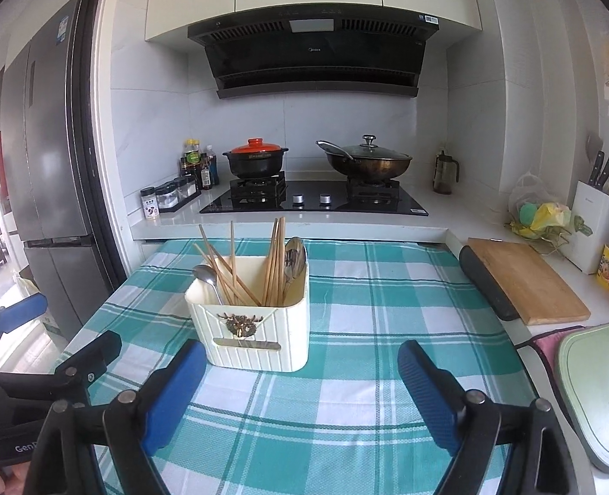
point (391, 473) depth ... 20.7cm.
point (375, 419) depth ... 28.0cm.
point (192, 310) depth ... 31.8cm.
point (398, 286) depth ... 54.7cm.
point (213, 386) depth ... 33.1cm.
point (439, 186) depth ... 108.6cm.
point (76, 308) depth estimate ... 96.5cm.
